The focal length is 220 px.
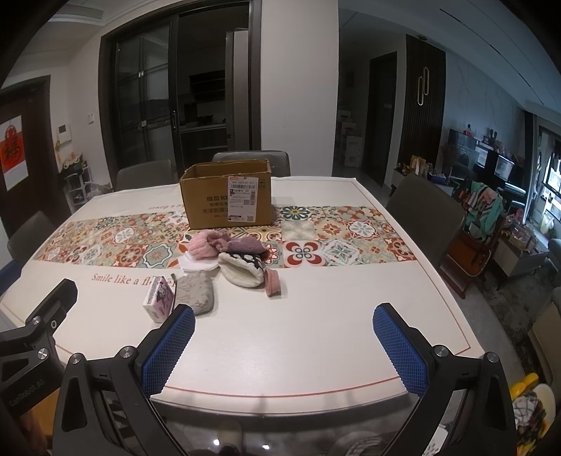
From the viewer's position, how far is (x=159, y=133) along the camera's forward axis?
157.4cm

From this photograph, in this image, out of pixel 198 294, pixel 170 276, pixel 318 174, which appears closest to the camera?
pixel 198 294

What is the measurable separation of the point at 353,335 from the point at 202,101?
4017 mm

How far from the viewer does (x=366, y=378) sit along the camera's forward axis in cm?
25.2

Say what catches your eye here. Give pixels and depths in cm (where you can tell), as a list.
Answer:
- open cardboard box (228, 200): 52.7 cm
- grey pouch (195, 293): 35.8 cm
- cream pouch (242, 272): 40.8 cm
- pink band (272, 282)
- folded white cloth (196, 265): 43.0 cm

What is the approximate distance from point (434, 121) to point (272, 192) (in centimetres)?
273.3

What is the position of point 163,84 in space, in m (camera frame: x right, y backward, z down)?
(-1.035, -1.268, -1.352)

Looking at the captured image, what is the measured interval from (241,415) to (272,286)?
0.739 feet

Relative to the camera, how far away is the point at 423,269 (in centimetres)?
44.0

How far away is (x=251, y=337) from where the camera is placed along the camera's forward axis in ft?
1.033

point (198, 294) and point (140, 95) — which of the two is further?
point (140, 95)

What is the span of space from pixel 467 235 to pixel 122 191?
2281 mm

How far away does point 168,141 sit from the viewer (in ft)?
5.364

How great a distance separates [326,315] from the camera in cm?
35.1

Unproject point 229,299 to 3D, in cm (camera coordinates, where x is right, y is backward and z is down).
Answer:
(-10.0, -37.8, 10.5)

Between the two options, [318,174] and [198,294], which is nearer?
[198,294]

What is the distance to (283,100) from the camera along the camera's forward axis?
1375 millimetres

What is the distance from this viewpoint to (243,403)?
225 mm
